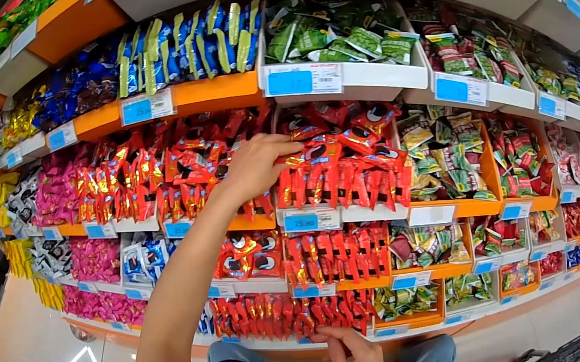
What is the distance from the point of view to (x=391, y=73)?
0.30 meters

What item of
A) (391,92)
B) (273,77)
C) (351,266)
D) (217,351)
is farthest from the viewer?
(217,351)

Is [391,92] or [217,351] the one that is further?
[217,351]

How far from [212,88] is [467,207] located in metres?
0.45

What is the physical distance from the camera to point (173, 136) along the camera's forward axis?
482 millimetres

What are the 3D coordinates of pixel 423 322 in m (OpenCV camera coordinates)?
(0.382, 0.404, 0.607)

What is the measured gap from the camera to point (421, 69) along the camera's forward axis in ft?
0.94

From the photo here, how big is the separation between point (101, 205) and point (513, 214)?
82.3 cm

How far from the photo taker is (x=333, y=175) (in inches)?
15.32

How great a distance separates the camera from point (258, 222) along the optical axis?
41.7 cm

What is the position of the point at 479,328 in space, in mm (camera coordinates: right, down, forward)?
(820, 625, 786)

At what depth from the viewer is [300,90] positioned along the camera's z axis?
0.31m

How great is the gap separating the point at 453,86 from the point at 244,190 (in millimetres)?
309

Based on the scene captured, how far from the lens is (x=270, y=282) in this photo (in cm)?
51.0

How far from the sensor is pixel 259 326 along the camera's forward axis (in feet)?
1.96

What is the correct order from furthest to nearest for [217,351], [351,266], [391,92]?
[217,351] → [351,266] → [391,92]

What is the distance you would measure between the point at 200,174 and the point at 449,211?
430mm

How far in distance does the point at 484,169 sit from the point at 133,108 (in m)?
0.64

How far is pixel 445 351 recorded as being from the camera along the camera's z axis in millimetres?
497

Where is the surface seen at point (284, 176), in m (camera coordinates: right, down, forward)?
(-0.008, -0.006, 0.398)

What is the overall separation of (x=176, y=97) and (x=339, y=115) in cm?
28.6

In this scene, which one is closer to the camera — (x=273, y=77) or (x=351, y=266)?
(x=273, y=77)
